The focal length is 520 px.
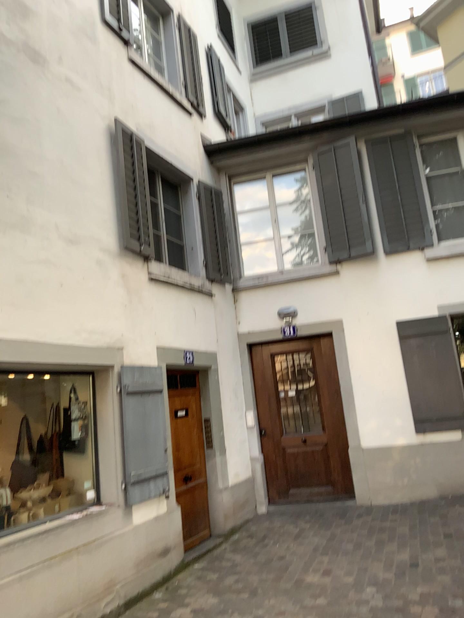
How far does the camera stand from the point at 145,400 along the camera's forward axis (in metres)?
4.81

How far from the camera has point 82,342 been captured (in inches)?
169

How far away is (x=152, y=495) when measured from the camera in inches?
188

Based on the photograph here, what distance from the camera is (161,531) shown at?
15.9 feet

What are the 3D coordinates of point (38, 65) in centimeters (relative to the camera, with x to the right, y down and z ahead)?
(-165, -205, 437)

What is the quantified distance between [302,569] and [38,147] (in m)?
4.21

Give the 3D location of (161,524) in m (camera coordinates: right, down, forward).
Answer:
(-0.67, 2.04, 4.86)

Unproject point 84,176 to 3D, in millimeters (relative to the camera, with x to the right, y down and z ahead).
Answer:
(-1367, -1208, 4754)

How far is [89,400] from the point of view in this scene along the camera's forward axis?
464 centimetres

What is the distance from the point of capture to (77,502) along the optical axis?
169 inches

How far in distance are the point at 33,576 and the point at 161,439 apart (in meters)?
1.70

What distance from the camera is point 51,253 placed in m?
4.16

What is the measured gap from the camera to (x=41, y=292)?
3982mm

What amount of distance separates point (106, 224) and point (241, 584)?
134 inches

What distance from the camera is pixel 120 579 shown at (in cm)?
425
